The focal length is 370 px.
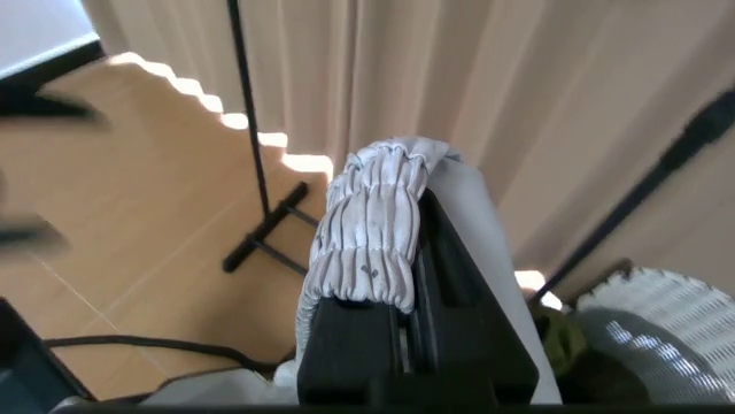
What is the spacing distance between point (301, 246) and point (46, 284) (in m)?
0.754

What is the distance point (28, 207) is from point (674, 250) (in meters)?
1.897

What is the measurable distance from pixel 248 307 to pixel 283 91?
26.29 inches

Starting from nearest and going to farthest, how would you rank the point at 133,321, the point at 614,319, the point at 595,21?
1. the point at 595,21
2. the point at 614,319
3. the point at 133,321

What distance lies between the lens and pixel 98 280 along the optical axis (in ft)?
3.664

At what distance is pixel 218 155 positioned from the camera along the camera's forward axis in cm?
145.0

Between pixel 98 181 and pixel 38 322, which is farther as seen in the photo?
pixel 98 181

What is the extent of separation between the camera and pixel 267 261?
1.188m

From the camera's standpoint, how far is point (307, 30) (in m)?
0.963

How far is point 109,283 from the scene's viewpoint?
1112 millimetres

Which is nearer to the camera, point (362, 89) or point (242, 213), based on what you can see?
point (362, 89)

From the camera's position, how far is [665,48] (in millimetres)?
603

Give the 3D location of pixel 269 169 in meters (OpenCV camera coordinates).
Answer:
(-0.370, -0.155, 1.420)

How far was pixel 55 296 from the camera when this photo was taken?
1.080 metres

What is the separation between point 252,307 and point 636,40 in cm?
107.8

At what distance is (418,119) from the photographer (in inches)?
38.00

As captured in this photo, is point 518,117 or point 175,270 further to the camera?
point 175,270

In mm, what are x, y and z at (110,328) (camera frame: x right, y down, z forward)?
(-715, 327, 1036)

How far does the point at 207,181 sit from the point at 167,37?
1.731 feet

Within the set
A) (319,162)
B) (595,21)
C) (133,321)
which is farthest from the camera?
(319,162)

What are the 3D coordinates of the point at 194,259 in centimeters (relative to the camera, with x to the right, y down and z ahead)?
(-54.3, 15.4, 117.9)

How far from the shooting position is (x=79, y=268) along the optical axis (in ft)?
3.720

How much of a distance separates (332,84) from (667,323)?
37.38 inches
